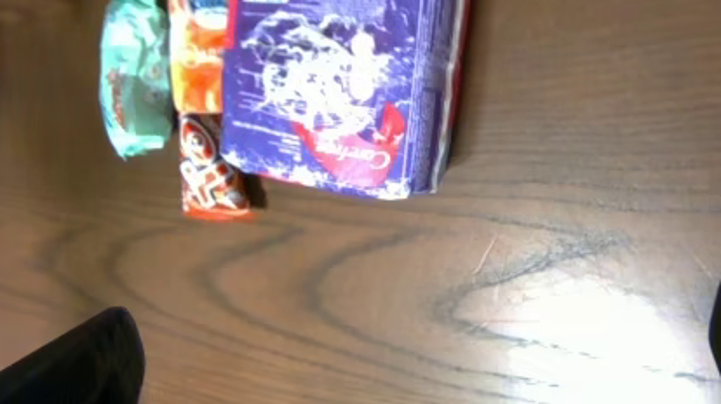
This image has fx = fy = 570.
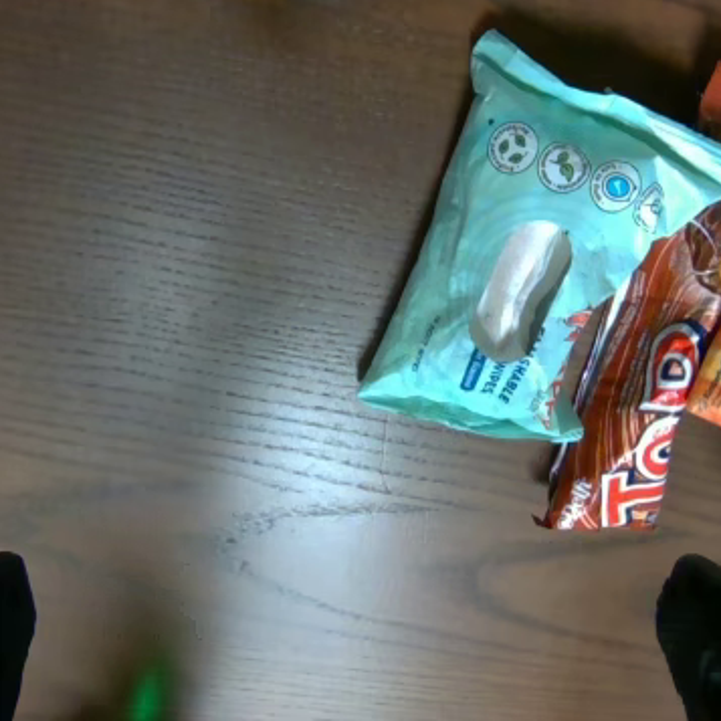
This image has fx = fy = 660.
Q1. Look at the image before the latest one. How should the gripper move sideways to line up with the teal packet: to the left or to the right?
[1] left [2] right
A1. 1

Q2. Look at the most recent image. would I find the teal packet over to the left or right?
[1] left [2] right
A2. 2

